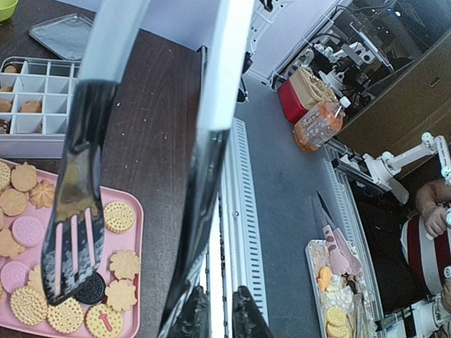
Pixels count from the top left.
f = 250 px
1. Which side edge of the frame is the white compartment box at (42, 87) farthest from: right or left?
Right.
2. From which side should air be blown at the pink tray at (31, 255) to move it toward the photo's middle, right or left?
Left.
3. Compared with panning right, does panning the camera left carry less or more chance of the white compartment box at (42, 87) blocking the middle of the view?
More.
